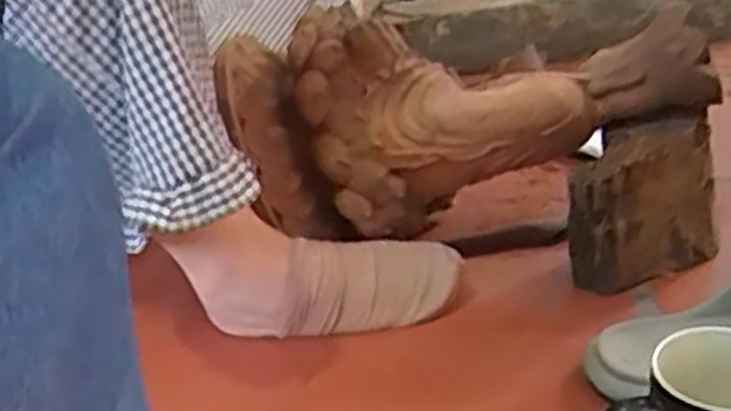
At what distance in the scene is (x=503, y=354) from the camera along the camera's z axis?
0.701 meters

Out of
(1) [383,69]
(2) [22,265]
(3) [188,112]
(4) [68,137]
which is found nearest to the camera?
(2) [22,265]

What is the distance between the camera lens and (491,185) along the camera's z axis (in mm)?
920

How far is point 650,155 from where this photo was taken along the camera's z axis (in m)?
0.707

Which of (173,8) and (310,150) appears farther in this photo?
(310,150)

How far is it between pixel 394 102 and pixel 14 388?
460mm

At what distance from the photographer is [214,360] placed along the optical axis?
0.729 metres

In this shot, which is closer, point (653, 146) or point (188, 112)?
point (188, 112)

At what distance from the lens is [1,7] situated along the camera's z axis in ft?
1.735

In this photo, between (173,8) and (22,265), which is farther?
(173,8)

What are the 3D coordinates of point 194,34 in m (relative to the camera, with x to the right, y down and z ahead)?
(-0.112, -0.112, 0.586)

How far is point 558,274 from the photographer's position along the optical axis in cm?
77.6

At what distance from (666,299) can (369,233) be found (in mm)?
261

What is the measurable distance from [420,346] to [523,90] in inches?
8.71

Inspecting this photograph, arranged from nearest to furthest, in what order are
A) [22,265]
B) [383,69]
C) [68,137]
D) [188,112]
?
[22,265] → [68,137] → [188,112] → [383,69]

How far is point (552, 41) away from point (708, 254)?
570 millimetres

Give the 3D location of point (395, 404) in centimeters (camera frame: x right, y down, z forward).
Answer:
(2.3, 14.8, 65.8)

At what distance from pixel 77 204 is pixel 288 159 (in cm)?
40.3

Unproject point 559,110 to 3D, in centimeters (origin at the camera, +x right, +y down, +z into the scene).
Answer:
(15.2, -7.4, 69.4)

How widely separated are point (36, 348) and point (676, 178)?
0.552 meters

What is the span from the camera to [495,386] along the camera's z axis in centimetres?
66.2

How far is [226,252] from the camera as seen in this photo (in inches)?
27.56

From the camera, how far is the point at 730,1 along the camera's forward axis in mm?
1234
